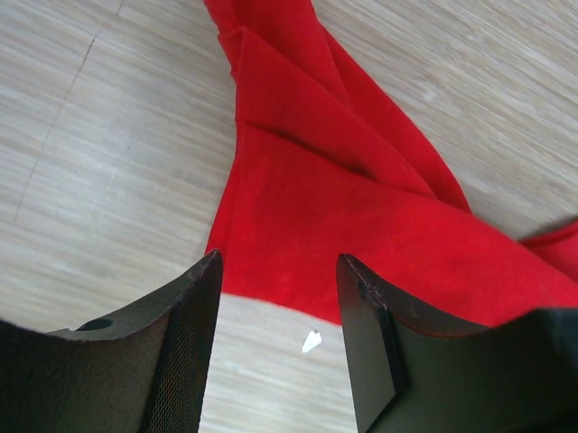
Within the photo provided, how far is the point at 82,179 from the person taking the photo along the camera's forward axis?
17.6 centimetres

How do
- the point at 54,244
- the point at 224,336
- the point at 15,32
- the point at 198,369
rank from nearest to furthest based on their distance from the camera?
the point at 198,369 < the point at 15,32 < the point at 54,244 < the point at 224,336

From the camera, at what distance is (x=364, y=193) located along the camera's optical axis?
0.184 m

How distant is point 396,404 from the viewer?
77 millimetres

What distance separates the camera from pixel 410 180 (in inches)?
7.16

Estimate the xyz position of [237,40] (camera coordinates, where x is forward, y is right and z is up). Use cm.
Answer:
(15.8, -2.4, 8.0)

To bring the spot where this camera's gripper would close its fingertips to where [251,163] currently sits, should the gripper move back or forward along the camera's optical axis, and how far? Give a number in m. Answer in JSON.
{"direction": "forward", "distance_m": 0.026}

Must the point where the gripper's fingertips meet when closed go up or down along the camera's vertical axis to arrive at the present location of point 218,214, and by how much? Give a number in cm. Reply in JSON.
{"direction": "up", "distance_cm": 2.0}

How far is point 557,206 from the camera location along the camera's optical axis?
20.5cm

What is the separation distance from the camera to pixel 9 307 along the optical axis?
0.193 metres

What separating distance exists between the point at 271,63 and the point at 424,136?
3.38 inches

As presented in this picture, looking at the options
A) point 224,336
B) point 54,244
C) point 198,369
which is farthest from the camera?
point 224,336

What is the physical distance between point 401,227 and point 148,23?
0.513 ft

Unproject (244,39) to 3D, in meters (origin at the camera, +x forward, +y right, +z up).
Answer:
(0.155, -0.020, 0.079)

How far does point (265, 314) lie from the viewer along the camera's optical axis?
0.209 metres

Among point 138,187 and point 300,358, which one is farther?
point 300,358

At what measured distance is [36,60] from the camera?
0.517 ft

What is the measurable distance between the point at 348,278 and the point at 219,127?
98 mm

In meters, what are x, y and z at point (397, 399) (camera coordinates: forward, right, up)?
(0.075, 0.023, -0.039)

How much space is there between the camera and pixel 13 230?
0.591ft

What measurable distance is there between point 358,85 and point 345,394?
7.58 inches

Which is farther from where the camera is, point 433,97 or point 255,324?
point 255,324

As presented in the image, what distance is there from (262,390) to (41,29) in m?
0.226

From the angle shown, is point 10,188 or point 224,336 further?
point 224,336

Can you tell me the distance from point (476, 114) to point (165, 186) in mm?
165

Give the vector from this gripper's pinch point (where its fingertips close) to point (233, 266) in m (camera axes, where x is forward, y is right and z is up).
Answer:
(0.044, -0.027, -0.008)

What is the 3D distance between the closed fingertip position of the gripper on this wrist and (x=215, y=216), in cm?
5.6
